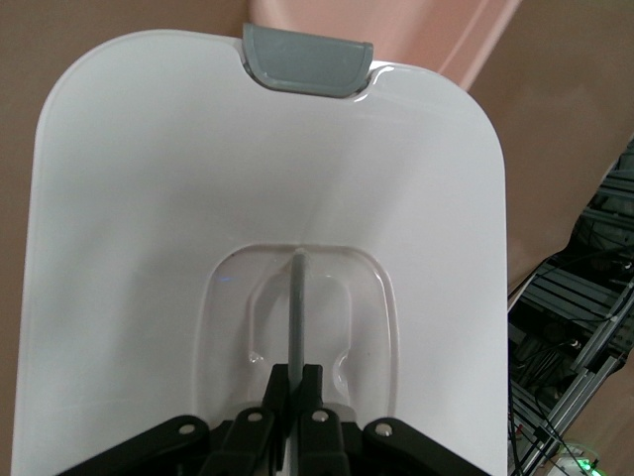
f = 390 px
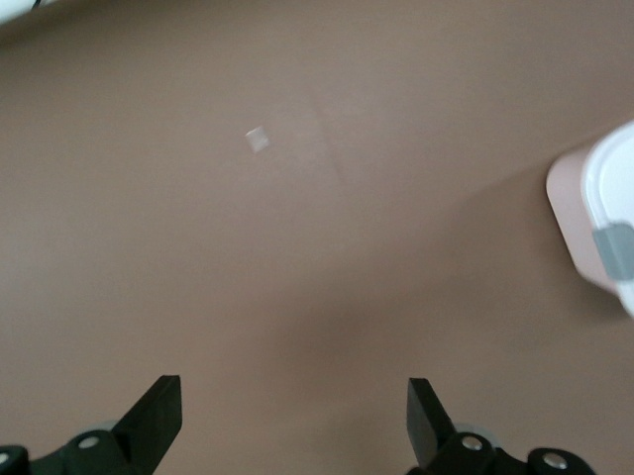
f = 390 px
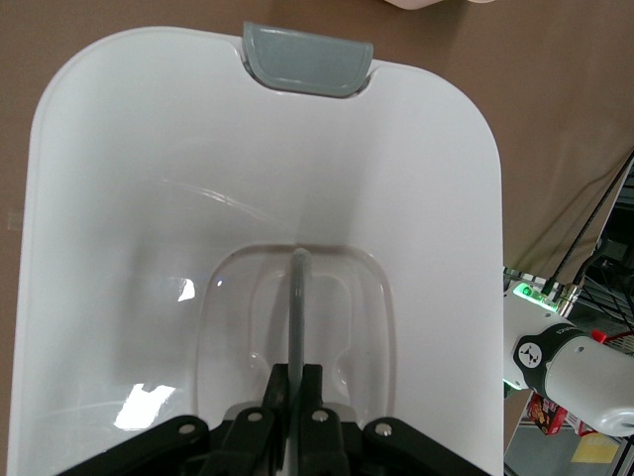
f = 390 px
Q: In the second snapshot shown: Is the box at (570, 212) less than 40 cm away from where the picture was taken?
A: No.
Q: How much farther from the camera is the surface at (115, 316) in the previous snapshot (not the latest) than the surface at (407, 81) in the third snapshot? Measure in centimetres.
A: 42.0 cm.
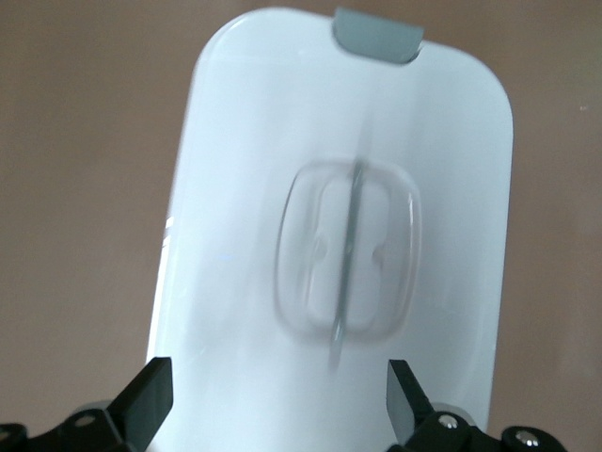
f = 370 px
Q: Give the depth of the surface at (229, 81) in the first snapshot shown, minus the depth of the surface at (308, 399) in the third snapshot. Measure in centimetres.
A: 3.5 cm.
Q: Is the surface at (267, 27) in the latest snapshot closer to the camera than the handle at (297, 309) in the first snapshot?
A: No.
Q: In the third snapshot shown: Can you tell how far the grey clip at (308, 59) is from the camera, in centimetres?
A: 16.8 cm.
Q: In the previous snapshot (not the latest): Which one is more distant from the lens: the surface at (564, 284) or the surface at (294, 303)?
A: The surface at (564, 284).
